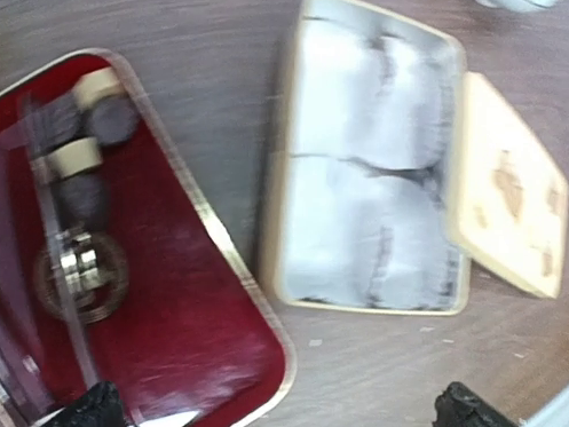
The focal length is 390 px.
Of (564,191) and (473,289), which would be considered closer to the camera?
(473,289)

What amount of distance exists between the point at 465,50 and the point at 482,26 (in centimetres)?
5.2

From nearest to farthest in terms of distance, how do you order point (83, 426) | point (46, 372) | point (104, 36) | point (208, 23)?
1. point (83, 426)
2. point (46, 372)
3. point (104, 36)
4. point (208, 23)

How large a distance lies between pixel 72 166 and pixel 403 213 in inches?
8.29

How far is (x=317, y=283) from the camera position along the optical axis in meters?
0.235

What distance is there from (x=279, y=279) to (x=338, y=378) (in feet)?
0.314

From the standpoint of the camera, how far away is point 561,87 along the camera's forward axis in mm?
349

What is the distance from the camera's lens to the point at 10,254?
0.188m

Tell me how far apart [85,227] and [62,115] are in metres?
0.067

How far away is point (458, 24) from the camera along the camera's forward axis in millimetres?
313

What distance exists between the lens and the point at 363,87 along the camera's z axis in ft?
0.833

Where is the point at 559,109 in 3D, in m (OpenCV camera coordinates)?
(0.303, -0.113, 0.340)

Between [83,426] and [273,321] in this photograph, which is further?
[273,321]

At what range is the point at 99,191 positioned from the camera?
7.72 inches

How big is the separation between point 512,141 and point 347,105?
0.124 m

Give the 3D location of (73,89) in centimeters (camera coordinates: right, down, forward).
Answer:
(-12.5, -7.3, 19.8)

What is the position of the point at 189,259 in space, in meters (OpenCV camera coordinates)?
(-0.055, 0.026, 0.217)

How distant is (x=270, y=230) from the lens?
0.213 meters

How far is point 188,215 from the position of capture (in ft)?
0.711

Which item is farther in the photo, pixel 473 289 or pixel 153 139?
pixel 473 289

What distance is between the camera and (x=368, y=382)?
0.238m

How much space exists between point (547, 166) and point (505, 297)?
0.388ft

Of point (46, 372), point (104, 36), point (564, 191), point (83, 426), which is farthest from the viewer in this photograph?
point (564, 191)
